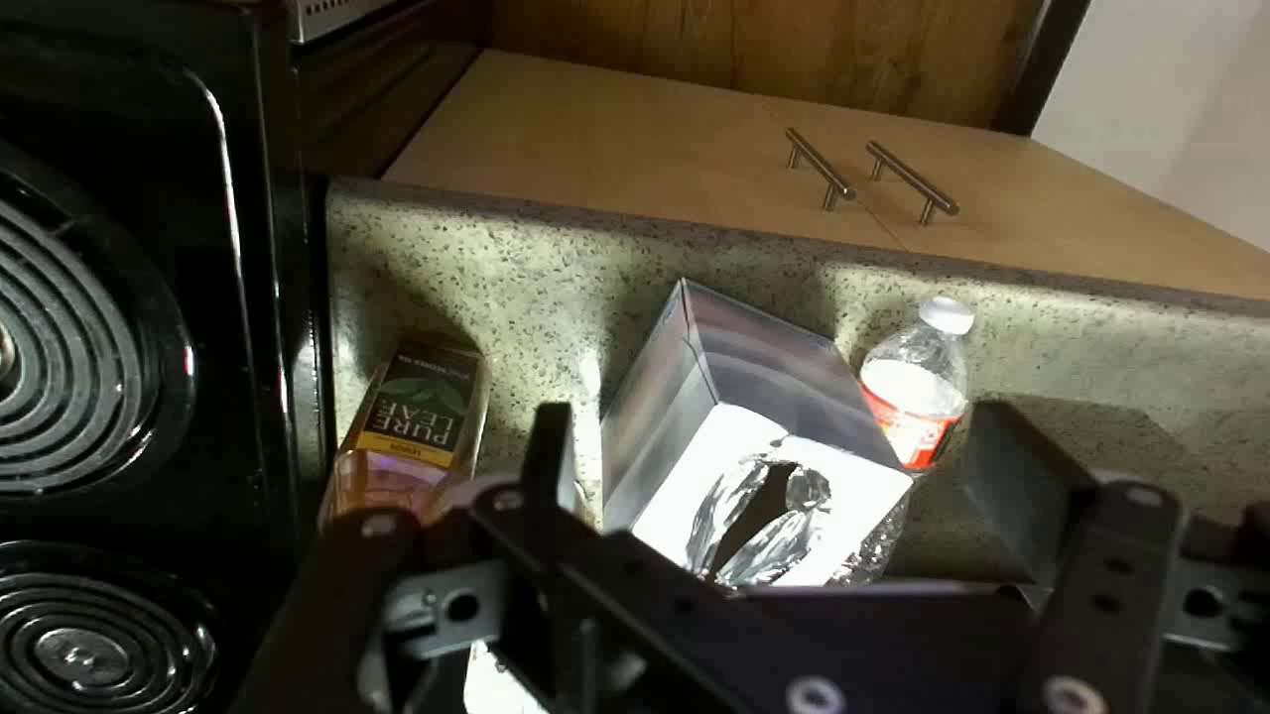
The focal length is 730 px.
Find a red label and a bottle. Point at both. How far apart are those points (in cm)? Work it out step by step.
Red label: pixel (915, 432), depth ≈ 42.2 cm
Bottle: pixel (915, 365), depth ≈ 42.2 cm
Offset in the image plane ≈ 3.9 cm
Depth offset = 42.2 − 42.2 = 0.0 cm
Distance = √(offset in the image plane² + depth offset²) = √(3.9² + 0.0²) = 3.9 cm
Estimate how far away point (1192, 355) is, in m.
0.489
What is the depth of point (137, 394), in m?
0.374
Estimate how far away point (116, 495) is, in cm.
41.4
